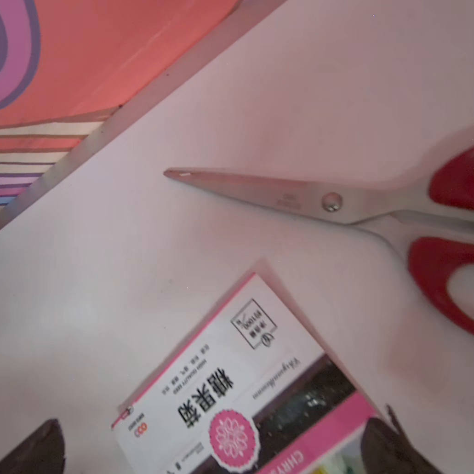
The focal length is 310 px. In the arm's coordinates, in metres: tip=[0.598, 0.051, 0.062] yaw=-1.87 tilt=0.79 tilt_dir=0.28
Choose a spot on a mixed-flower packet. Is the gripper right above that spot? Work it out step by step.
Mixed-flower packet: at (237, 433)
Where the gripper would land: (268, 402)
Gap right in the picture ~ -0.015 m
Gap up in the picture ~ -0.015 m
Picture right, in the arm's axes = (cos(yaw), sin(yaw)) = (cos(-1.87), sin(-1.87)) = (-0.295, -0.956)
Picture up, in the arm's axes = (-sin(yaw), cos(yaw)) = (0.956, -0.295)
Move = gap right * picture right + gap up * picture up = -0.015 * (-0.295, -0.956) + (-0.015) * (0.956, -0.295) = (-0.010, 0.019) m
New position = tip + move = (0.598, 0.051) + (-0.010, 0.019) = (0.588, 0.070) m
Length of the move = sqrt((-0.010)**2 + 0.019**2) = 0.021 m
Lined up (within 0.02 m)? 0.021 >= 0.02, so no
